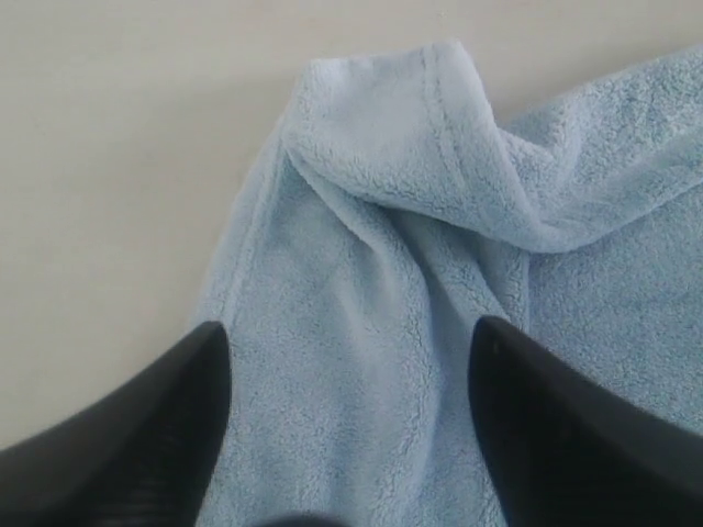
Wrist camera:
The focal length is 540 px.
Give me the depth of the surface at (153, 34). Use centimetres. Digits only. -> 35
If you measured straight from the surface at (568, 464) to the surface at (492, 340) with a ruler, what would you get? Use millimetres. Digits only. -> 32
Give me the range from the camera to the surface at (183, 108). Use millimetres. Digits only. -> 323
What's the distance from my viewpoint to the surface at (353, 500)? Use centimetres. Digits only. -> 23
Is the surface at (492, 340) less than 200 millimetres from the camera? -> yes
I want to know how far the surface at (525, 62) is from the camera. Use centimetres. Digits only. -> 31
